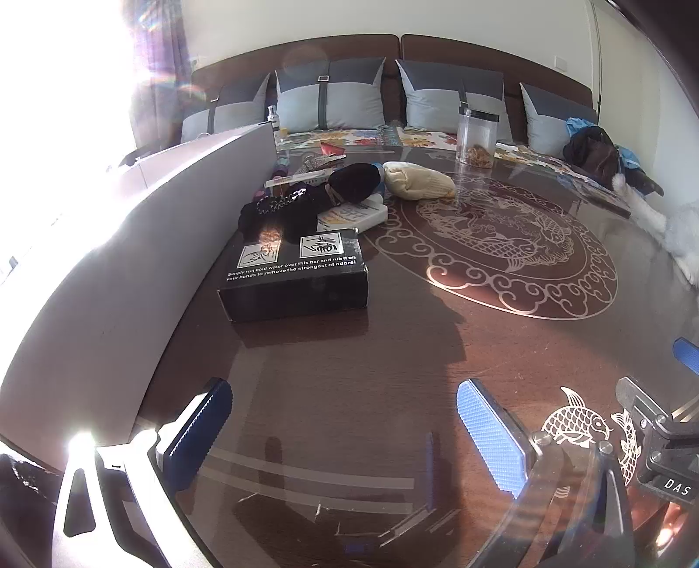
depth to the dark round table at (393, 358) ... 6 in.
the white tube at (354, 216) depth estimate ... 10 in.
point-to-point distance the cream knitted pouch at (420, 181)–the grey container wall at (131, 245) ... 12 in.
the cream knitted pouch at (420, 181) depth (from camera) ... 11 in.
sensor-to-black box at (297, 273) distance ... 7 in.
